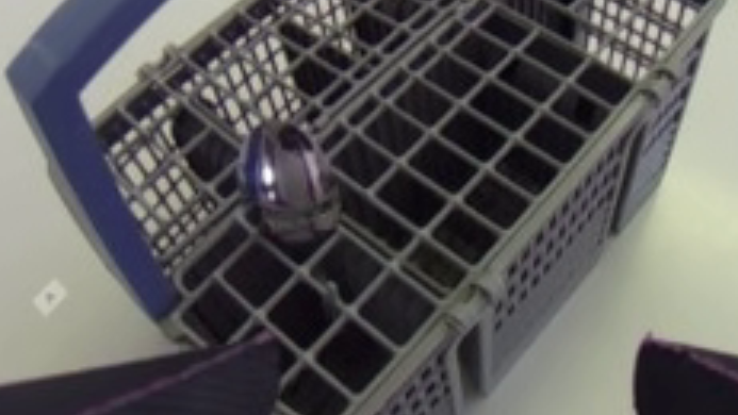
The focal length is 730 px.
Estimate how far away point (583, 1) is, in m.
0.255
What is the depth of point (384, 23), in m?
0.254
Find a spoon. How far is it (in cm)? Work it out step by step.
Pixel: (289, 177)
Edge pixels: (246, 196), (331, 168)
Span in the image = sqrt((331 - 246)^2 + (196 - 168)^2) = 89 px
True span: about 2.6 cm
Distance from the camera = focal length * true span / span in the image = 730 * 2.6 / 89 = 21.3 cm
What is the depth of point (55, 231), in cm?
35.2
